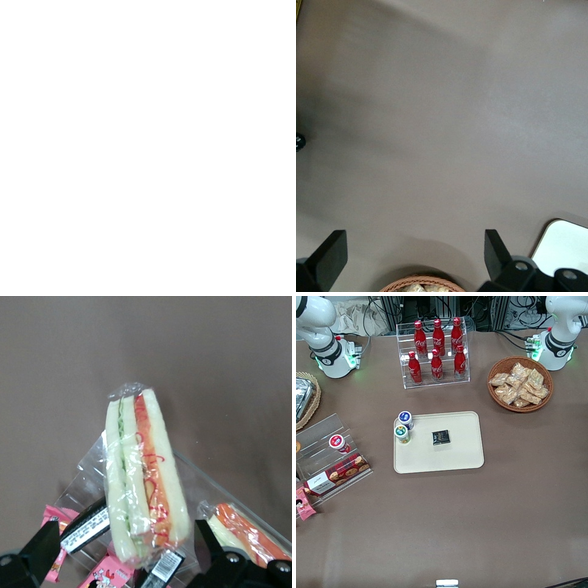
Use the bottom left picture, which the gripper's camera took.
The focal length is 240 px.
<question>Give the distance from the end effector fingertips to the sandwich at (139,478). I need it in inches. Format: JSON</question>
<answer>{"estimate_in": 1.2}</answer>
